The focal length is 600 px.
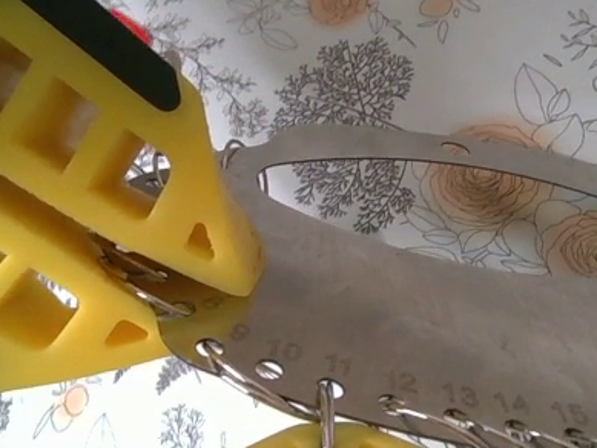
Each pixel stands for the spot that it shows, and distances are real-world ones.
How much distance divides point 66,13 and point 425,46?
0.568 ft

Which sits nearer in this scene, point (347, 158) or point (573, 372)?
point (573, 372)

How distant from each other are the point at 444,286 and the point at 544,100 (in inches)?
4.23

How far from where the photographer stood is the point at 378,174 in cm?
21.2

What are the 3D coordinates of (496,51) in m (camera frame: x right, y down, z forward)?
(0.072, -0.063, 0.215)

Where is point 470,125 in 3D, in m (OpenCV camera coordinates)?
(0.060, -0.034, 0.207)

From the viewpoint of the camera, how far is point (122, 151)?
0.088 meters

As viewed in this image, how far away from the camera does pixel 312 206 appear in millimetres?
216

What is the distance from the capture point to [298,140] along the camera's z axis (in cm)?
22.4

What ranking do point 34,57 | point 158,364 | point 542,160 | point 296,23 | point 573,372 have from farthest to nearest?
point 296,23 → point 158,364 → point 542,160 → point 573,372 → point 34,57

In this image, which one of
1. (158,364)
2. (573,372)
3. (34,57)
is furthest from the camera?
(158,364)

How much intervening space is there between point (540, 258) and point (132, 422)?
14.5 centimetres

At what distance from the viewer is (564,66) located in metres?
0.203

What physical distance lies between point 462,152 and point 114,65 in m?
0.144

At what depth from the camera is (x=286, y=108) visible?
0.239 m

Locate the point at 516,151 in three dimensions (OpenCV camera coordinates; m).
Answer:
(0.072, -0.024, 0.196)

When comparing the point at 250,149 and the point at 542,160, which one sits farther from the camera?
the point at 250,149

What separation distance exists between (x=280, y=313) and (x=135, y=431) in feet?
0.414

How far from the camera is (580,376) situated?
0.333 ft

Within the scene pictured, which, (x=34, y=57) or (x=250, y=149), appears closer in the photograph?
(x=34, y=57)

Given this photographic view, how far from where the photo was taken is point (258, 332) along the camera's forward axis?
0.100m

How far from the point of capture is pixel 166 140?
8.8 centimetres

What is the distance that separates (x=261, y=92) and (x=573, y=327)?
0.545 ft
